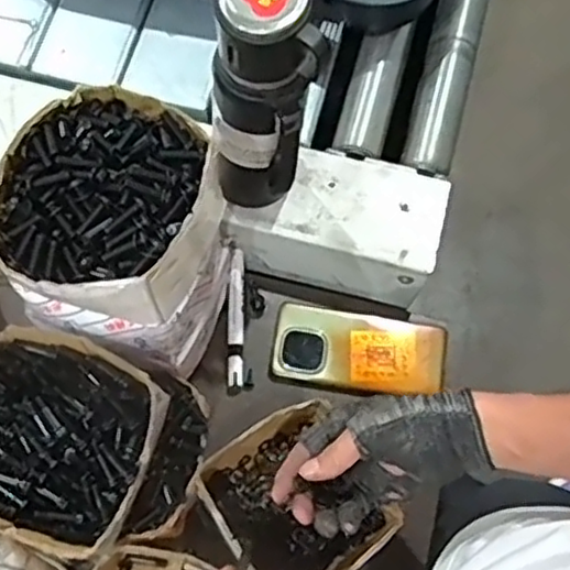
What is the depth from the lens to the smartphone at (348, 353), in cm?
71.0
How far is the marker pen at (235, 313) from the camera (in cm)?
72.2
